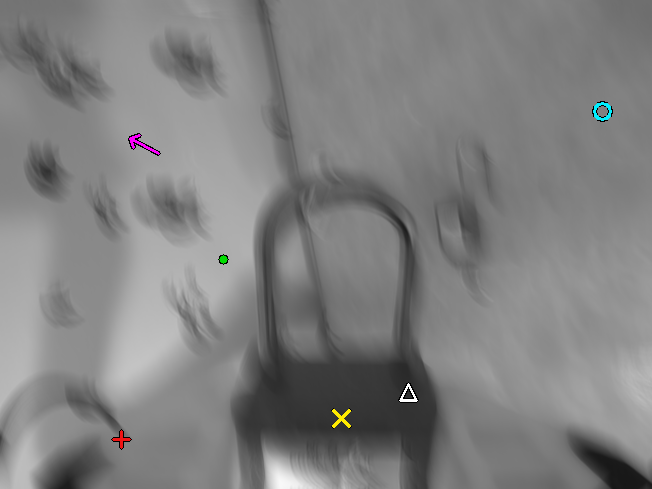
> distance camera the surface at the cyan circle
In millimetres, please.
276 mm
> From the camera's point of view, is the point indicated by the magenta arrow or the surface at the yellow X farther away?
the point indicated by the magenta arrow
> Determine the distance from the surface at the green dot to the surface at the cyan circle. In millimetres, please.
622 mm
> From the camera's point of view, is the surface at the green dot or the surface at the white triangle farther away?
the surface at the green dot
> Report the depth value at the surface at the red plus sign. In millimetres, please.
67 mm
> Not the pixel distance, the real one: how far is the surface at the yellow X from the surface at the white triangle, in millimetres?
15 mm
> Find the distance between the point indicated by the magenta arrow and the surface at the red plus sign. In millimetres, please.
724 mm
